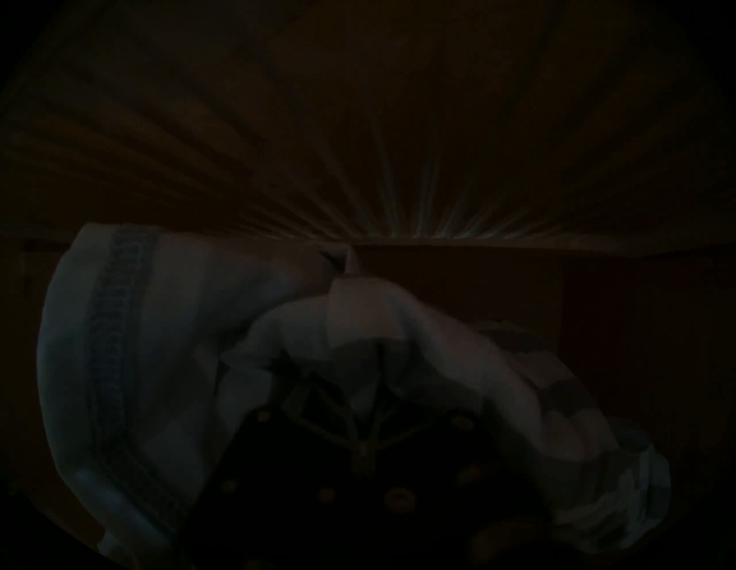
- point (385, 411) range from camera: 3.1 inches
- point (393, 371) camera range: 3.2 inches
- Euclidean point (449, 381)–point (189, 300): 2.9 inches
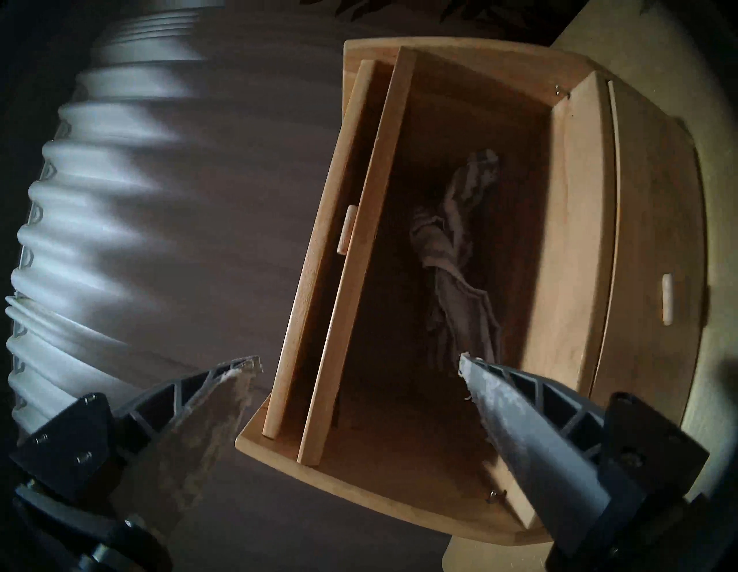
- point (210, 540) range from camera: 37.6 inches
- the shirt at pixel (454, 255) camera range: 12.1 inches
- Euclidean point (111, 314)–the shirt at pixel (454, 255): 53.9 inches
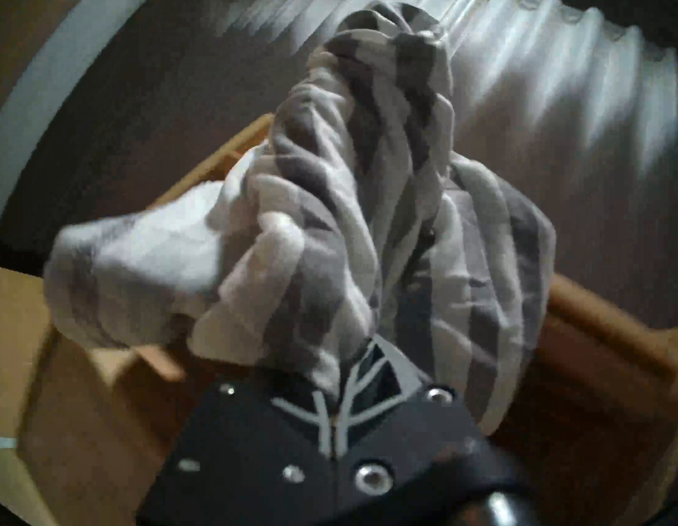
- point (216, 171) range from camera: 9.7 inches
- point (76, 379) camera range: 6.8 inches
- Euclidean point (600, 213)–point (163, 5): 102.7 inches
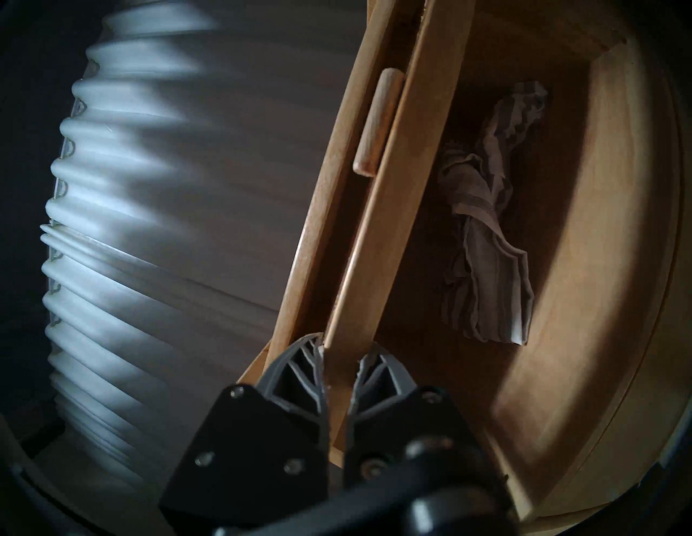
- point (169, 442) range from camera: 49.4 inches
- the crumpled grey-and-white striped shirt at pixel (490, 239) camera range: 9.3 inches
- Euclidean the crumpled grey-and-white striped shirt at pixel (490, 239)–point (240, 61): 47.4 inches
